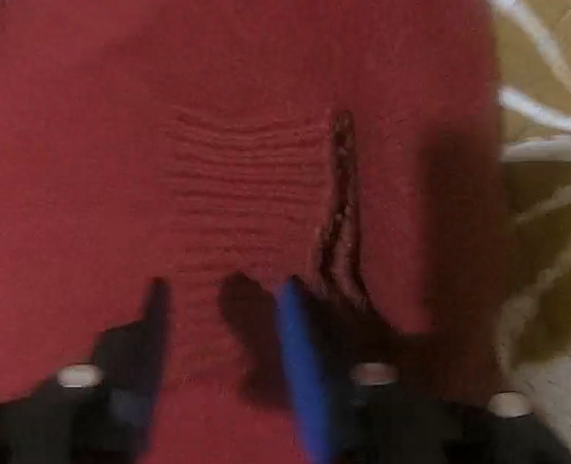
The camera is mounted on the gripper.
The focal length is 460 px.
**How much is the distance from the surface at (x=507, y=424) to the surface at (x=52, y=247)?**
18.1 centimetres

**How much is the distance from the surface at (x=225, y=62) to the surface at (x=412, y=21)?**
6.7 centimetres

**How much is the distance from the surface at (x=408, y=68) to the surface at (x=178, y=383)?**
13.4 centimetres

**Estimate depth: the surface at (x=178, y=383).**
16.0 centimetres

